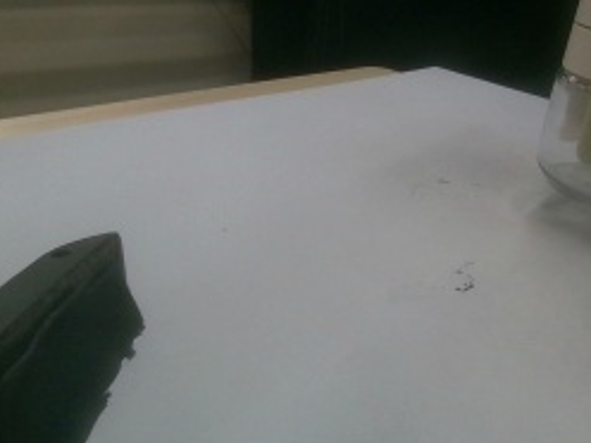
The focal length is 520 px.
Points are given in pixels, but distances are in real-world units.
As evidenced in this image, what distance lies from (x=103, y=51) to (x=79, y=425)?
5.137ft

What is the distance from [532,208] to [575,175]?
0.057 m

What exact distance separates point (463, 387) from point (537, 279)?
0.329 ft

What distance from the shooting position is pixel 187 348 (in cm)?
20.8

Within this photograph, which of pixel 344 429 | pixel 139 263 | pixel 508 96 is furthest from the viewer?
pixel 508 96

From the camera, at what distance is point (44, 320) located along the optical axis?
67 millimetres

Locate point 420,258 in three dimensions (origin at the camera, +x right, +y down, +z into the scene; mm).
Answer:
(69, 20, 280)

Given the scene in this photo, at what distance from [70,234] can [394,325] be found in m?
0.171

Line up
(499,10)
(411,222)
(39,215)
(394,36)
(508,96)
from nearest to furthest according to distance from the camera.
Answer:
1. (39,215)
2. (411,222)
3. (508,96)
4. (499,10)
5. (394,36)

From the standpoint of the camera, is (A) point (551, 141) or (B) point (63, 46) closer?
(A) point (551, 141)

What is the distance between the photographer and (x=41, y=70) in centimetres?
139.0

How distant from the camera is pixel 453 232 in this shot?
31.0 cm

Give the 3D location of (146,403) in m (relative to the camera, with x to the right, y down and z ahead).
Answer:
(-0.052, 0.064, 0.184)

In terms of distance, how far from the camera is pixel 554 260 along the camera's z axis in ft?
0.952

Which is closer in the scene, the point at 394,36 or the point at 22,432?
the point at 22,432

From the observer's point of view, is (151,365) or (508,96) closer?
(151,365)

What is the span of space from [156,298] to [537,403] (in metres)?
0.164

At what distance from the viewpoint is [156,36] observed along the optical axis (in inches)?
60.87

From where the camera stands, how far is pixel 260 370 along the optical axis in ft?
0.659

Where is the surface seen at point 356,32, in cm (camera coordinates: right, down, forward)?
(13.7, -42.5, 115.1)

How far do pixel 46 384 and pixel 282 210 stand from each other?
9.74 inches

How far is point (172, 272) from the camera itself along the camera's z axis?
25.1 centimetres

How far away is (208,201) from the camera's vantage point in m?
0.316
